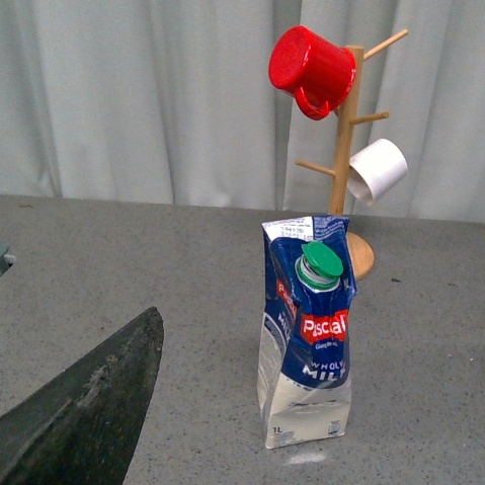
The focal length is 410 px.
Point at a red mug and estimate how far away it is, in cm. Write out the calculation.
Pixel: (315, 70)
Edges: (271, 54), (347, 93)
Span in the image = √((347 - 271)² + (93 - 54)²) = 85 px
Actual span ≈ 9.2 cm
Depth = focal length · actual span / span in the image = 410 · 9.2 / 85 = 44.4 cm
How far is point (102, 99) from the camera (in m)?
0.631
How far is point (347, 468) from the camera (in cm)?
35.2
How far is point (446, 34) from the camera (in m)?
0.574
